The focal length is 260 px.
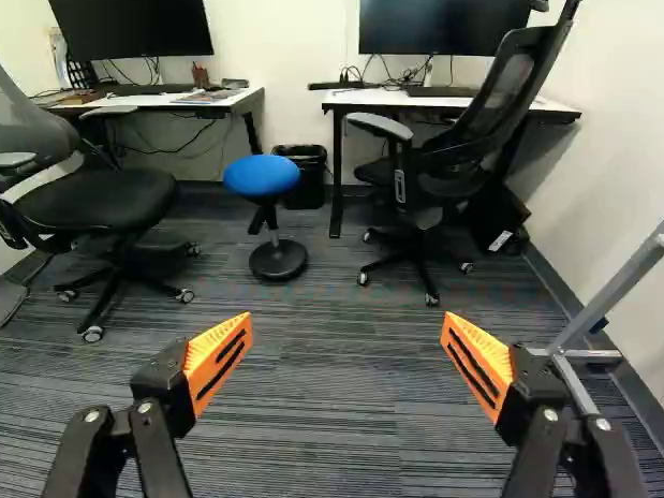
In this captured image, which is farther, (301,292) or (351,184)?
(351,184)

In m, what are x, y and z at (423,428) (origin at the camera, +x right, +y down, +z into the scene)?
(0.312, 0.617, 0.839)

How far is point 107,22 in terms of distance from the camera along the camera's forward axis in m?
1.345

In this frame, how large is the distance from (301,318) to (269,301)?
203 mm

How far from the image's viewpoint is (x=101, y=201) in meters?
0.970

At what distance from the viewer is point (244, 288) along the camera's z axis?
1.360 meters

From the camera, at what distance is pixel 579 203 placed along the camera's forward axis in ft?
3.880

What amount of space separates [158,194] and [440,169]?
1107mm

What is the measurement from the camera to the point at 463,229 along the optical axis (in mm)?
1796

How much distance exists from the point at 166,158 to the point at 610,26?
8.904 feet

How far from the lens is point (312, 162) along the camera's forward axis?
181.0cm

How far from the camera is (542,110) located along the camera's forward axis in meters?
1.195

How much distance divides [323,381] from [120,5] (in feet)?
6.646

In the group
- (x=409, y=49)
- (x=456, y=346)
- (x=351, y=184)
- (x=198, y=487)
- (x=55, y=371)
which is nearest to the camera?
(x=456, y=346)

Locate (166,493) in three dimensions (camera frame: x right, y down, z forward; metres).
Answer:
(-0.050, 0.074, 0.074)

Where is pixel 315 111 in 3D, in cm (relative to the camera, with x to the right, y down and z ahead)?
(-11.0, -93.1, 178.8)

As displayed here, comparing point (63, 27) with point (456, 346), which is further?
point (63, 27)

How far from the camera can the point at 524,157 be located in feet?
5.273

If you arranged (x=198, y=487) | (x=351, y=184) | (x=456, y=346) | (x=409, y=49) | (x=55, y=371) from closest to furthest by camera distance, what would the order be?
1. (x=456, y=346)
2. (x=198, y=487)
3. (x=55, y=371)
4. (x=409, y=49)
5. (x=351, y=184)

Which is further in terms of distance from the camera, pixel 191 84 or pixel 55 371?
pixel 191 84

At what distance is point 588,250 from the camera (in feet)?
3.659

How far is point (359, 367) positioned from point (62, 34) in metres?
2.264

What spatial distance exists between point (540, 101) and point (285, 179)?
1419 millimetres
